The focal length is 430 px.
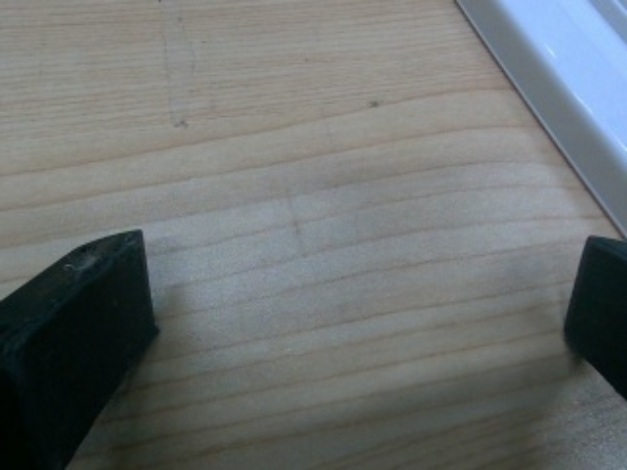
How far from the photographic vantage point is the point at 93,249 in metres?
0.07

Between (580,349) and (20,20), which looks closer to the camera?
(580,349)

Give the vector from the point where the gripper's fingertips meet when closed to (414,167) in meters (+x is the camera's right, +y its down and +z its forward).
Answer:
(0.016, -0.026, 0.001)

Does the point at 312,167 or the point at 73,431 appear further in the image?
the point at 312,167

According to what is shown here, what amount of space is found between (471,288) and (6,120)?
135 mm

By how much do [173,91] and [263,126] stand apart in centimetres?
3.0

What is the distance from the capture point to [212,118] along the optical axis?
12.2 centimetres

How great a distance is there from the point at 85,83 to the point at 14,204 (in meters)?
0.04

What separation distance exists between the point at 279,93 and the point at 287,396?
8.4 centimetres

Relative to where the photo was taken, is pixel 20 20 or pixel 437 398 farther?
pixel 20 20

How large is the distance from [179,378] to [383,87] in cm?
9.6

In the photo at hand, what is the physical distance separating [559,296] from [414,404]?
0.142 feet

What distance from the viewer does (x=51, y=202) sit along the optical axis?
0.11 m

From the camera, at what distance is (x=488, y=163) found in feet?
0.38

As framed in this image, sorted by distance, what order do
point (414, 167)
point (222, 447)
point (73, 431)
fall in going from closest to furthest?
point (73, 431) < point (222, 447) < point (414, 167)

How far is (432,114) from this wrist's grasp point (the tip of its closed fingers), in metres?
0.05

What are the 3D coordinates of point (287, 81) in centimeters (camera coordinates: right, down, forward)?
(-0.8, -4.6, 12.7)

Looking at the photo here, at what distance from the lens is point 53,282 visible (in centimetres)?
6.5

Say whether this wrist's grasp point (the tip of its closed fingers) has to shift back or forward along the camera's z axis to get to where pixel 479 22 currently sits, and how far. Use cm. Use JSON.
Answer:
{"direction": "forward", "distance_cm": 2.2}

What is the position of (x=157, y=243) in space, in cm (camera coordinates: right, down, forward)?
(-3.8, 0.2, 10.6)

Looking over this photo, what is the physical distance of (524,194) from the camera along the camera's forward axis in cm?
11.0

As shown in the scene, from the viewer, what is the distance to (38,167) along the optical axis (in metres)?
0.12

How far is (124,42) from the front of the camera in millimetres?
135

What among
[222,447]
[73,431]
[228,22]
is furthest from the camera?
[228,22]

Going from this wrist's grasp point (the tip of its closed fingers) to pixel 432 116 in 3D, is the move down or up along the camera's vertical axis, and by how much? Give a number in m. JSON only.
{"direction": "up", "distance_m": 0.042}

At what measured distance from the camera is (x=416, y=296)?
0.10 metres

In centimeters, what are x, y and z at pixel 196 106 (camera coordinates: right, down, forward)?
(-3.4, -3.7, 12.3)
